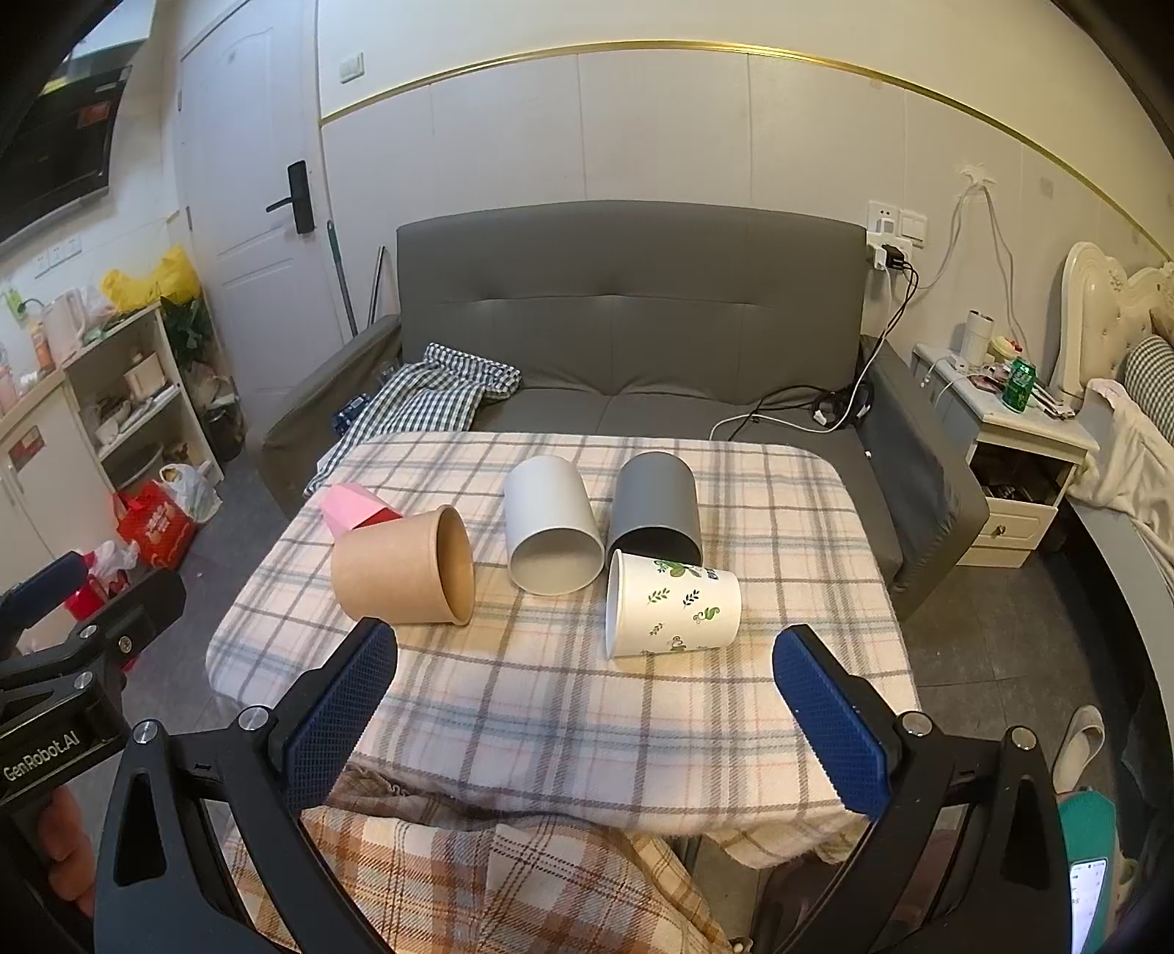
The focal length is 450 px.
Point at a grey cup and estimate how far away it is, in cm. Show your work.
Pixel: (654, 508)
Edge pixels: (613, 504), (698, 509)
Size in pixels = √((698 - 613)² + (509 - 504)²) = 85 px
Physical size ≈ 6.5 cm
Distance from the camera = focal length · physical size / size in pixels = 450 · 6.5 / 85 = 34.4 cm
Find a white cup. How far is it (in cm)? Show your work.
Pixel: (662, 604)
Edge pixels: (670, 652), (677, 562)
Size in pixels = √((677 - 670)² + (652 - 562)²) = 90 px
Physical size ≈ 5.8 cm
Distance from the camera = focal length · physical size / size in pixels = 450 · 5.8 / 90 = 29.0 cm
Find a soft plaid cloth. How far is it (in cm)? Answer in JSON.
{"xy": [511, 710], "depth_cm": 27.0}
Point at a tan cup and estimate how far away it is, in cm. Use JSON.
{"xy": [405, 571], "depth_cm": 28.1}
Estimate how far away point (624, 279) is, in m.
0.94
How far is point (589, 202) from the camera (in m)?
0.89
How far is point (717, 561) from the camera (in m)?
0.37
